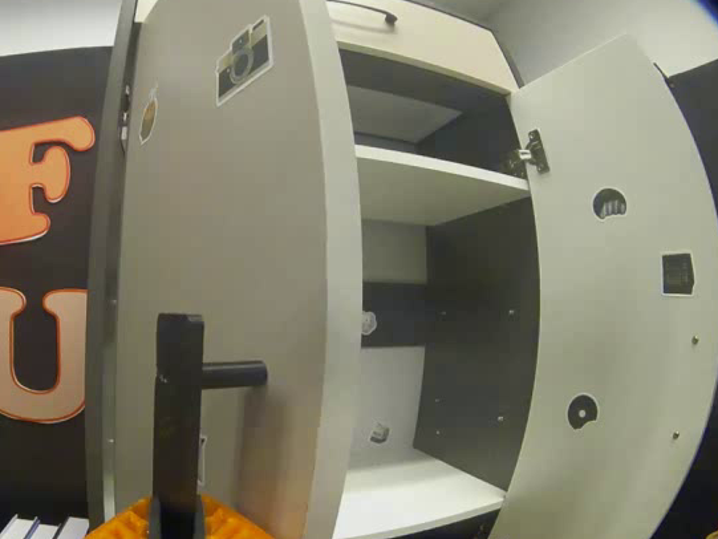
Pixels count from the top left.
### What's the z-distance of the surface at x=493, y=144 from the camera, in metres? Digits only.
0.590

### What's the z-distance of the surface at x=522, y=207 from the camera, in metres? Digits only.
0.569

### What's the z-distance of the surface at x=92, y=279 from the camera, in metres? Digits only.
0.280

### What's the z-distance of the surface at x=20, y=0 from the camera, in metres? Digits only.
0.688

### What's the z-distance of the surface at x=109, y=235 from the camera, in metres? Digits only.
0.288

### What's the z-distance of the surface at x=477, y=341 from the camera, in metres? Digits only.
0.649

